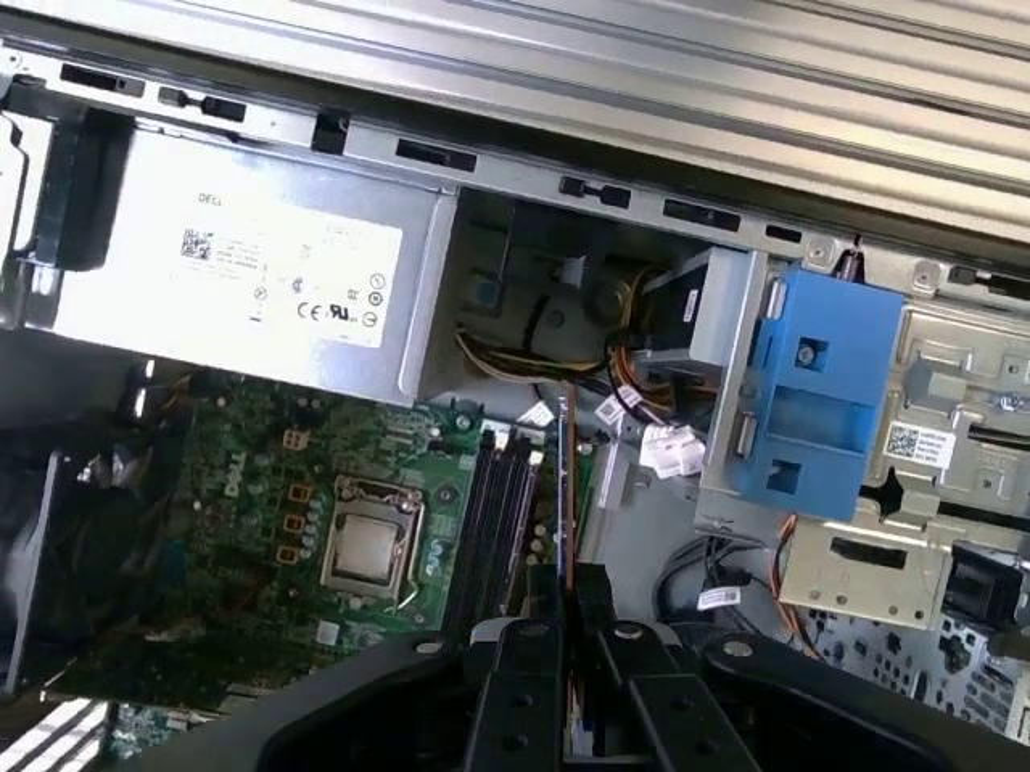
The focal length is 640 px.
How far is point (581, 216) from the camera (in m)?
0.224
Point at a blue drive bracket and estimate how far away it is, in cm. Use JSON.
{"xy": [821, 357], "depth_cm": 21.9}
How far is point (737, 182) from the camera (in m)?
0.211
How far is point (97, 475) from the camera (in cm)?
25.3
